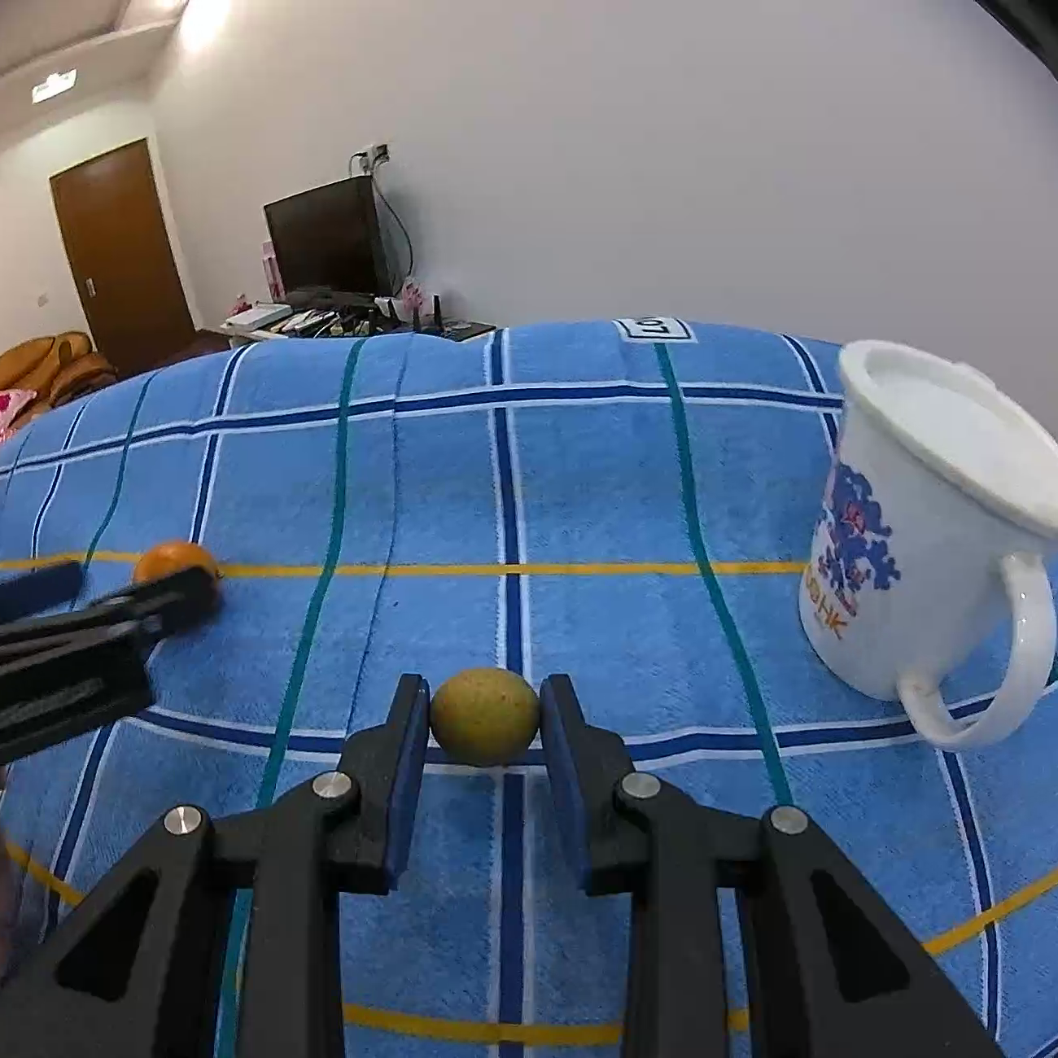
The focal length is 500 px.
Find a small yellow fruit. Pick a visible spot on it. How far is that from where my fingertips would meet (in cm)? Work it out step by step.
Where the fingertips would meet: at (483, 698), depth ≈ 12.9 cm
Small yellow fruit: at (485, 710), depth ≈ 11.1 cm
Ahead = object depth − fingertip depth = 11.1 − 12.9 = -1.8 cm
Right of the fingertips ≈ 0.0 cm
Down from the fingertips ≈ -0.2 cm
Total distance = √(ahead² + right² + down²) = √((-1.8)² + 0.0² + (-0.2)²) = 1.8 cm
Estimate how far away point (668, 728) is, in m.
0.134
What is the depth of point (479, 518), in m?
0.209
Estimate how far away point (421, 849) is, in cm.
11.8
